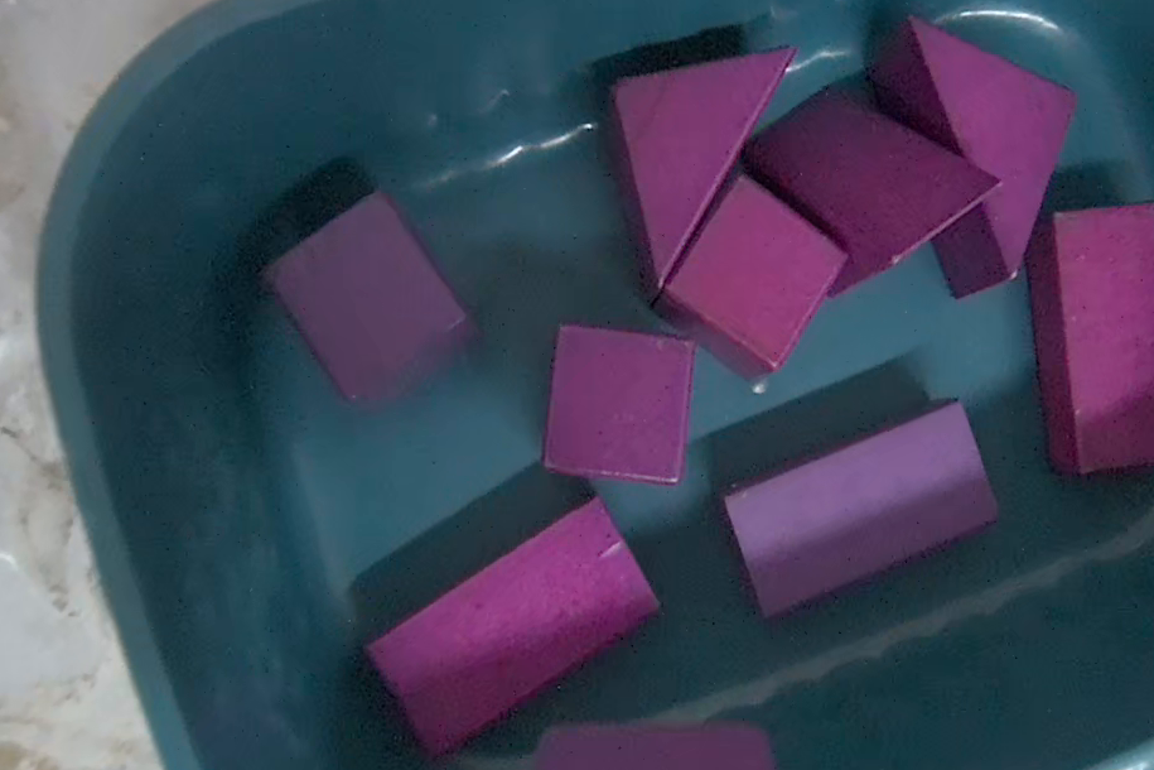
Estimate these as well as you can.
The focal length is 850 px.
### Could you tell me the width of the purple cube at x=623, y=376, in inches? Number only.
1.1

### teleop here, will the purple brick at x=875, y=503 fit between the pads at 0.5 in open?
No

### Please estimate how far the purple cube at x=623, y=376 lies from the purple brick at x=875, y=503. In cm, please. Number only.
6.4

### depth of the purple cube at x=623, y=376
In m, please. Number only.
0.172

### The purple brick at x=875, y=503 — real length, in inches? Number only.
2.3

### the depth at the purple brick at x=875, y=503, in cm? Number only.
19.0

